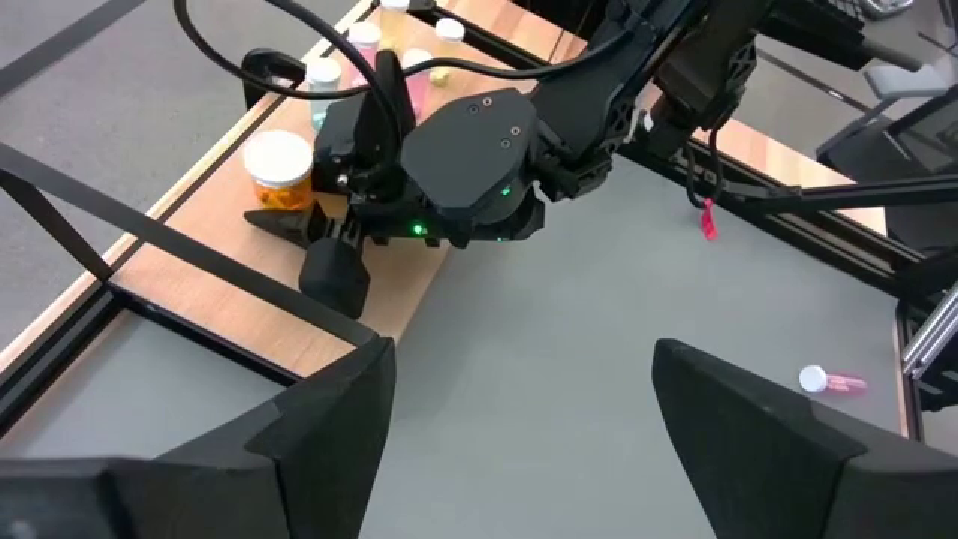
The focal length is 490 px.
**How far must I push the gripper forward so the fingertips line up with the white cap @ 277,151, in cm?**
Something like 25.1 centimeters.

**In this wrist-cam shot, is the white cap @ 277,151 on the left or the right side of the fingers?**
Left for the white cap @ 277,151.

